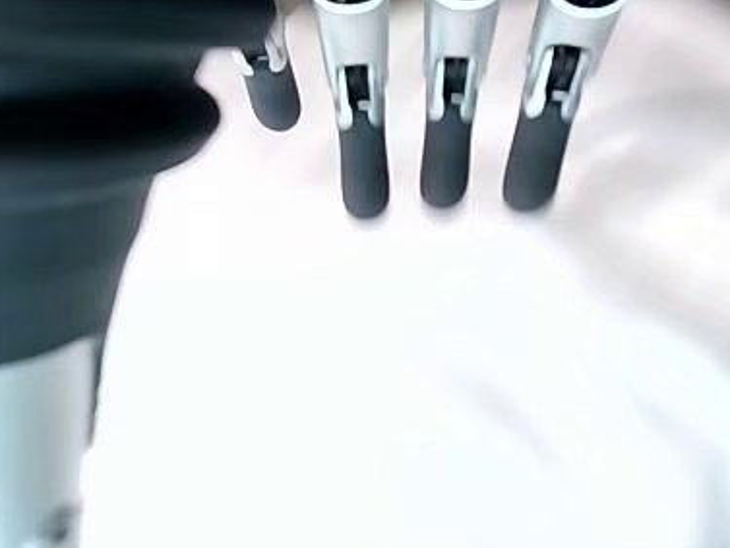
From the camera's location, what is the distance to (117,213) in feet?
0.218

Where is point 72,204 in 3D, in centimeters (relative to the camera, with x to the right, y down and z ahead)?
(-2.8, -0.7, 6.0)

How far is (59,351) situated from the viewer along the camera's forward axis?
7.0cm

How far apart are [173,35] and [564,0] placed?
0.315 ft

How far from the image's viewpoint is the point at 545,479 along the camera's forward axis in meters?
0.228

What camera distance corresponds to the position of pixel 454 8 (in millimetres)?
145

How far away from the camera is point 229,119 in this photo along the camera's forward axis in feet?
1.118

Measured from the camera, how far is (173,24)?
0.054 meters

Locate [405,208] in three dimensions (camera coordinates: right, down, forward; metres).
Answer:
(0.019, -0.031, 0.286)

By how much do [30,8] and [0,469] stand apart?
53mm

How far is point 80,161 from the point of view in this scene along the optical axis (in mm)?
55

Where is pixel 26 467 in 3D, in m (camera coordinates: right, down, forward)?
(-0.040, 0.023, 0.076)

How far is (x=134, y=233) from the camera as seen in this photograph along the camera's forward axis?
0.075 metres

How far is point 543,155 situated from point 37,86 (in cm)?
13.8

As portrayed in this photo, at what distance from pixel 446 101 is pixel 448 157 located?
0.017m

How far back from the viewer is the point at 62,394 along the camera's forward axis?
76 millimetres
